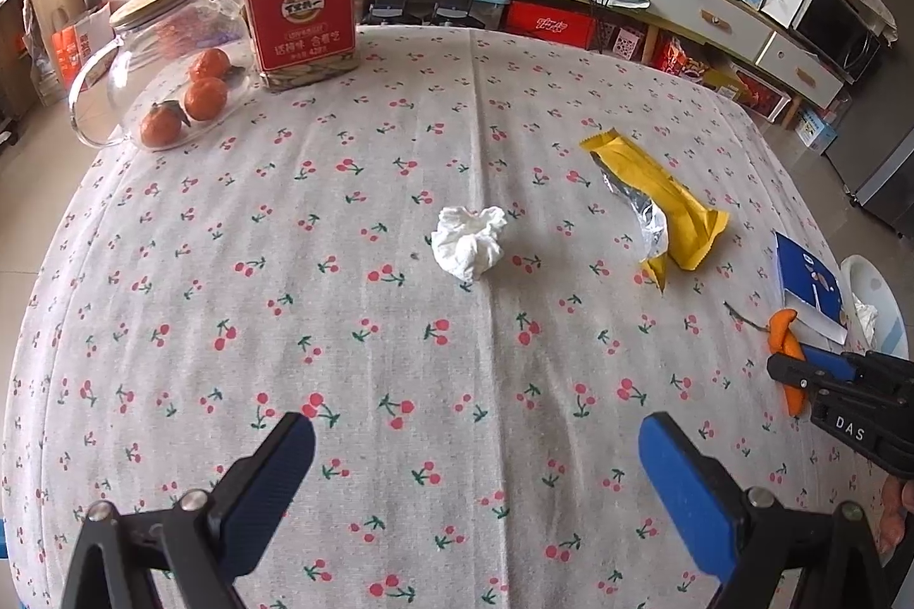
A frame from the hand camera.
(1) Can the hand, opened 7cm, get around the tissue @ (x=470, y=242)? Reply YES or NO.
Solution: YES.
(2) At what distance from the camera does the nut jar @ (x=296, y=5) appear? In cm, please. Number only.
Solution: 19.9
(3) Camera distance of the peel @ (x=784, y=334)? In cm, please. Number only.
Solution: 20.1
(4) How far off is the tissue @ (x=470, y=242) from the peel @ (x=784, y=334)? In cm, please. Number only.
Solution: 21.7
